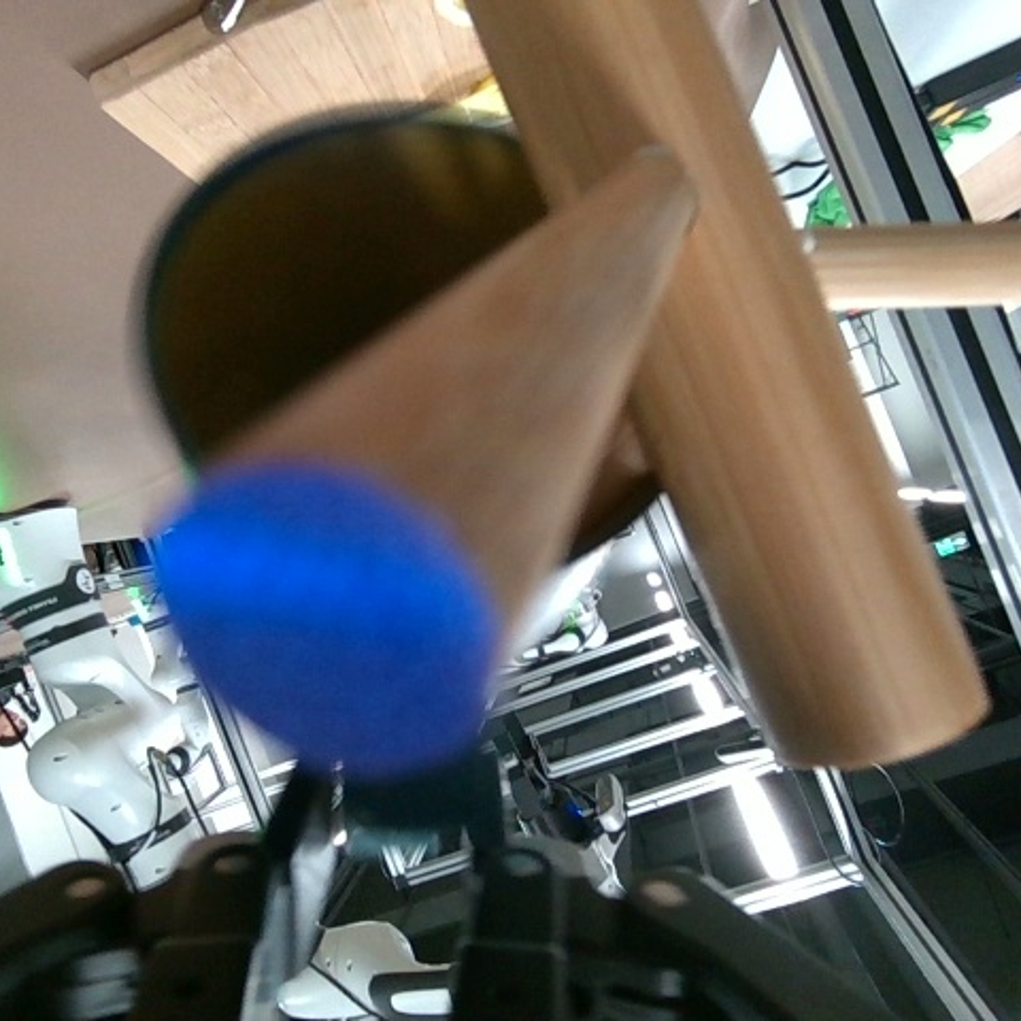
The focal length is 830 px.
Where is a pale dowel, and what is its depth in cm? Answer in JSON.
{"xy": [758, 434], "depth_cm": 8.5}
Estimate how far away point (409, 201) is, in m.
0.130
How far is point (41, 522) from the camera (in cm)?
111.6
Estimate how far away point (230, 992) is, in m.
0.086
